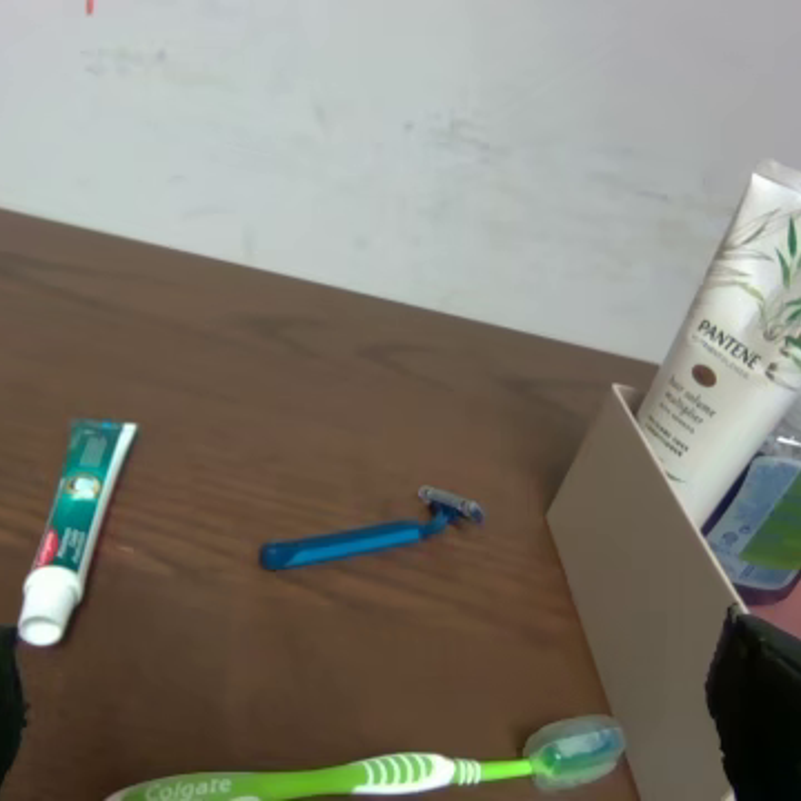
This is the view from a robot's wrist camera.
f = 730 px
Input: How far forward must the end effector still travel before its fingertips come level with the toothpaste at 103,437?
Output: Roughly 9.5 inches.
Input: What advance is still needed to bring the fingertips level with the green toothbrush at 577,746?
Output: Roughly 4.5 inches.
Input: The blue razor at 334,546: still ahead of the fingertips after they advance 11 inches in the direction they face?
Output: No.
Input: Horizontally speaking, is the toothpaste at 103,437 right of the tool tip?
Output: No.
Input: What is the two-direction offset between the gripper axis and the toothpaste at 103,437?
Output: Left: 4.8 inches / down: 3.9 inches.
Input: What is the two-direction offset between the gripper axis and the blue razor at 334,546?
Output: Left: 0.3 inches / down: 5.5 inches.
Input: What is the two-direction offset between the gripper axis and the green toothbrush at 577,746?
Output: Right: 3.3 inches / down: 6.3 inches.
